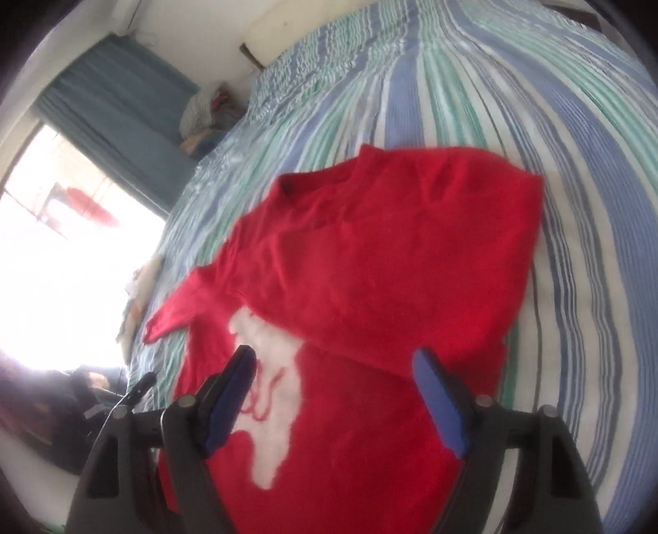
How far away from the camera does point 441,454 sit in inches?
4.13

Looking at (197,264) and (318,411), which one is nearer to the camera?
(318,411)

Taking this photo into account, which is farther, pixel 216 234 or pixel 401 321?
pixel 216 234

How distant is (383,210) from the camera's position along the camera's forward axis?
8.02 inches

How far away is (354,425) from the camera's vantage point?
0.144 m

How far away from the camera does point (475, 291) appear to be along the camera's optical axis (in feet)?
0.426

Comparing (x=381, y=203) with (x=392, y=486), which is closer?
(x=392, y=486)

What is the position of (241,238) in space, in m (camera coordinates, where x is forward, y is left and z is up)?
(0.339, 0.128, 0.063)

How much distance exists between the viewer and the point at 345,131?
0.326 meters

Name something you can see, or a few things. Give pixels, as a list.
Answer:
- blue curtain [123,102]

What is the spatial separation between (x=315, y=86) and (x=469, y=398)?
2.990 feet

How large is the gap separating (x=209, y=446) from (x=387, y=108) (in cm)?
38.8

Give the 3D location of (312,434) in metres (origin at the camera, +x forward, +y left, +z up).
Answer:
(0.156, 0.013, -0.108)

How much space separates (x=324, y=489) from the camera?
0.425 ft

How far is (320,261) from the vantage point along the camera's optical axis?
0.743ft

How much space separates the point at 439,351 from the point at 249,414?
172 millimetres

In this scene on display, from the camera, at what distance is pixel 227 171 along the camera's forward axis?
2.214 feet

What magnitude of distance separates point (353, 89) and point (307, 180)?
0.998 ft
